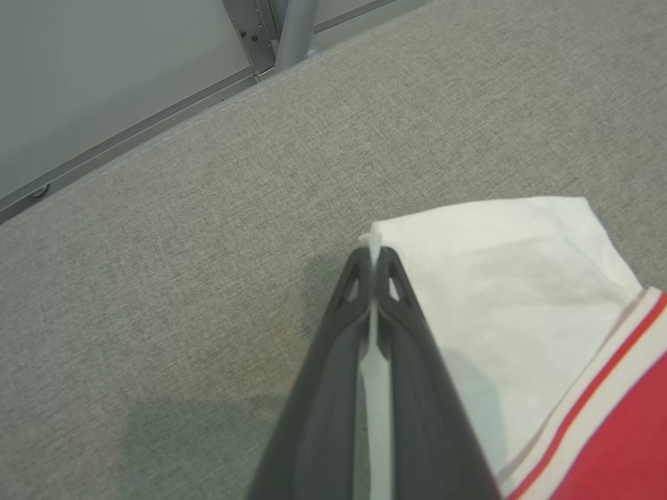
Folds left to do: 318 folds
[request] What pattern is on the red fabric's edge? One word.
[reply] Stripes
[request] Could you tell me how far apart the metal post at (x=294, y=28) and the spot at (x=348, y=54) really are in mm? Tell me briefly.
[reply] I'd say 312 millimeters.
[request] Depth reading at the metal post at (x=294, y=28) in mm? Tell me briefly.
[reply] I'd say 432 millimeters.
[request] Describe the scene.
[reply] Two dark grey gripper fingers are closed around the corner of a white cloth lying on a grey woven surface. A red fabric item with white bands lies at the lower right. Pale panels and metal framework are visible beyond the surface at the top.
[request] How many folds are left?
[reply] 318 folds
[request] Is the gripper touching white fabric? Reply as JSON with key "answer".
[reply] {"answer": "yes"}
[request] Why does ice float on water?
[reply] Ice floats because it is less dense than liquid water.
